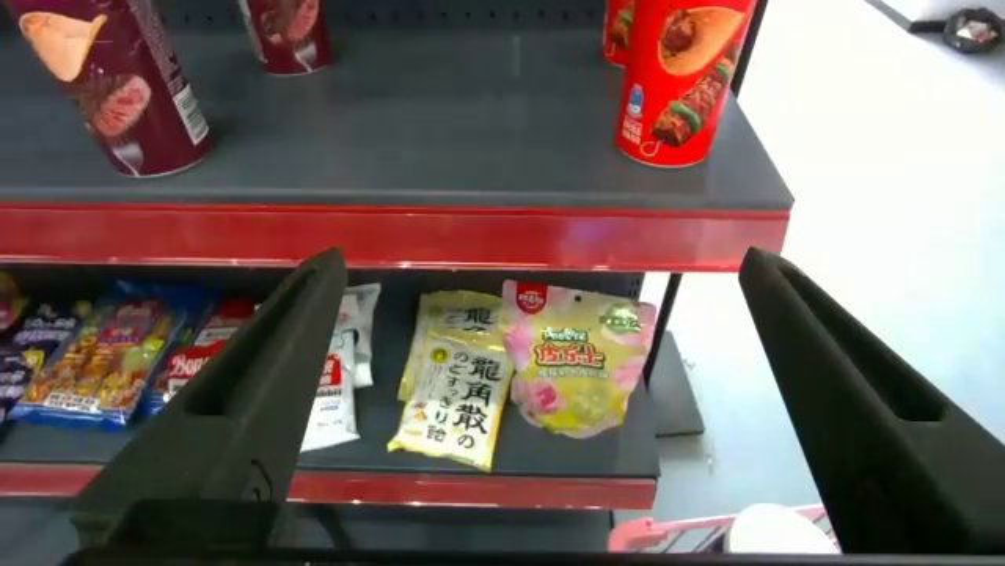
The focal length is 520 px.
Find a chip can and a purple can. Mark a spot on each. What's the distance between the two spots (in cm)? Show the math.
Chip can: at (688, 32), depth: about 27.7 cm
Purple can: at (96, 38), depth: about 28.2 cm
Gap in the image plane: about 32.0 cm
Depth gap = 28.2 - 27.7 = 0.5 cm
Distance = sqrt(gap in the image plane^2 + depth gap^2) = sqrt(32.0^2 + 0.5^2) = 32.0 cm
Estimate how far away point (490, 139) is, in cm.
37.0
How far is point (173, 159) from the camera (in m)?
0.339
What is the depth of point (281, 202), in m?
0.324
